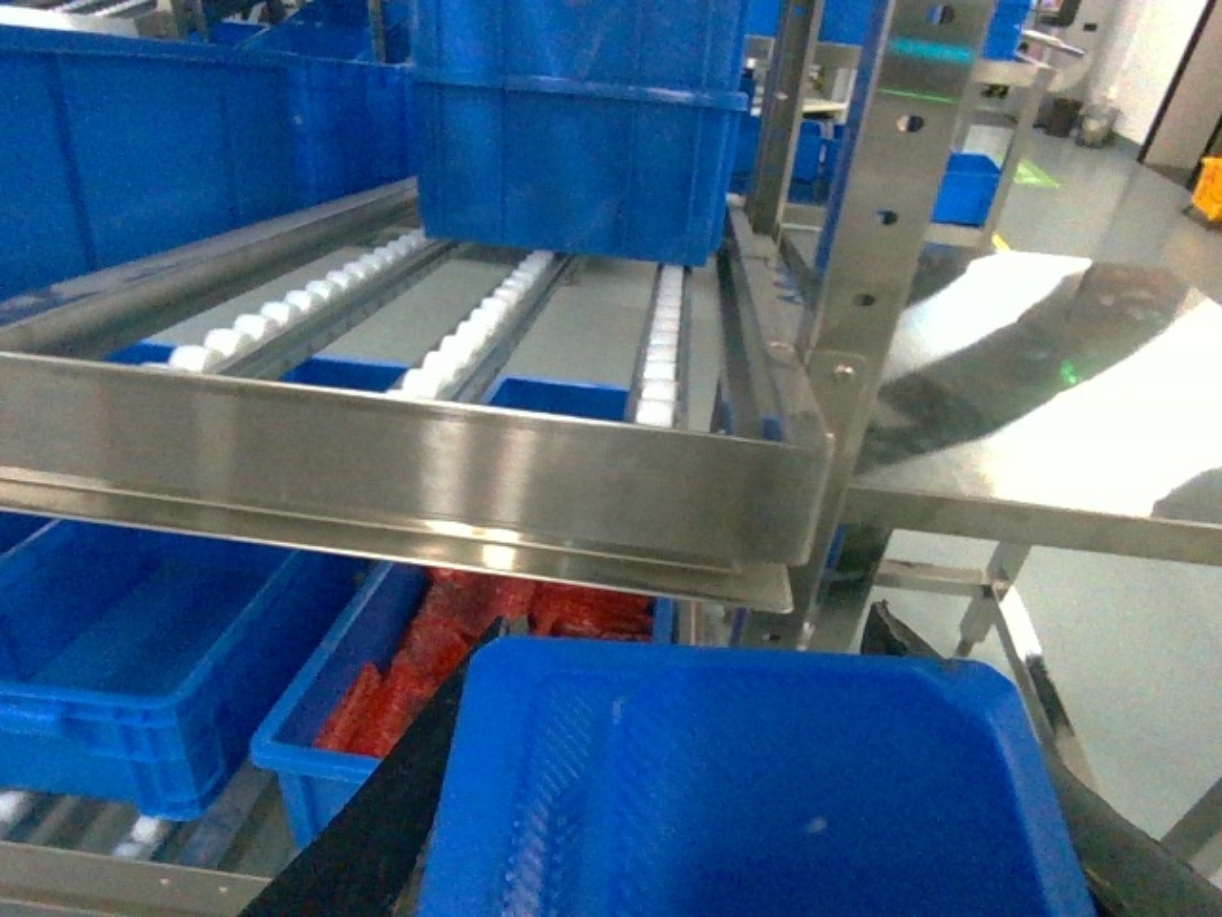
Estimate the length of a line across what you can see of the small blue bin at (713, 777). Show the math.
Physical span ≈ 4.9 cm
Edges: (445, 777), (1049, 777)
Span in the image = 1049 - 445 = 604 px
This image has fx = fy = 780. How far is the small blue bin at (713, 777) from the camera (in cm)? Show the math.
Depth = focal length · physical span / span in the image = 780 · 4.9 / 604 = 6.3 cm
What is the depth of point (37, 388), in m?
0.384
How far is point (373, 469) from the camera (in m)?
0.387
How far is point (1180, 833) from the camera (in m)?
0.856
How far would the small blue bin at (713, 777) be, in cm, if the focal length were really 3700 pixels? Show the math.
Depth = focal length · physical span / span in the image = 3700 · 4.9 / 604 = 30.0 cm
